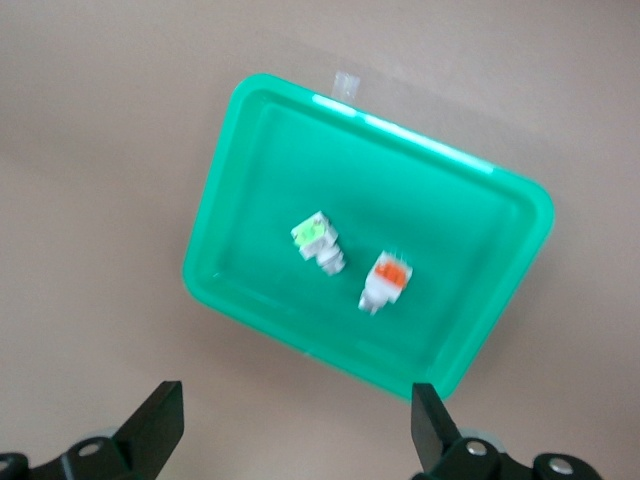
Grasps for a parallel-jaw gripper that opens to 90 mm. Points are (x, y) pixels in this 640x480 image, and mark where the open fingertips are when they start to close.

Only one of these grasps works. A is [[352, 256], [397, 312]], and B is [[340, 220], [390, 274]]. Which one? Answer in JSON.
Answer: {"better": "A", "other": "finger_hits_object"}

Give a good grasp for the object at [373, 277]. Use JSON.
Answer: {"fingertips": [[359, 268], [405, 295]]}

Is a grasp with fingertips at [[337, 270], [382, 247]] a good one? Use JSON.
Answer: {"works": false, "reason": "finger_hits_object"}

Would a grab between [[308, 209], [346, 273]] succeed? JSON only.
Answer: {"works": true}

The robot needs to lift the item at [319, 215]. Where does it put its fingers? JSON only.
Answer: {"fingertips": [[293, 221], [353, 253]]}

